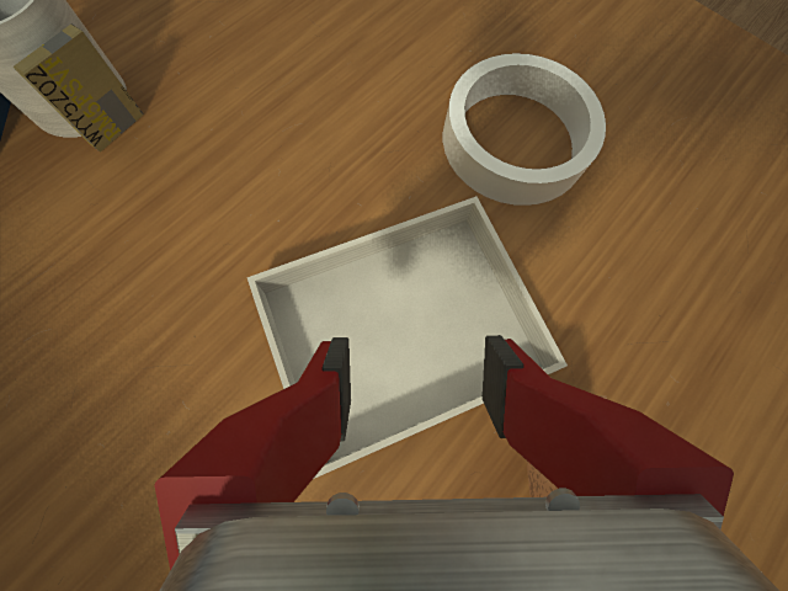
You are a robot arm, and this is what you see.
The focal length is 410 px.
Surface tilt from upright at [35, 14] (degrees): 0
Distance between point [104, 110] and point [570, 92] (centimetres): 27.9
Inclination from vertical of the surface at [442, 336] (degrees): 90
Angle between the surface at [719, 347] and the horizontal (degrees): 0
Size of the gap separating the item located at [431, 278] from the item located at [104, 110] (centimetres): 13.7
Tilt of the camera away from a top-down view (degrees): 18
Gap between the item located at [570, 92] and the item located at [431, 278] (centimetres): 1.9
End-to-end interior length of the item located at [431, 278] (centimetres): 12.3
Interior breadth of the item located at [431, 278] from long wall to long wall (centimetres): 9.4
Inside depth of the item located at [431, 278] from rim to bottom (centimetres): 2.1
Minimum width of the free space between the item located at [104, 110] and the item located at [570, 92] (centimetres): 19.0
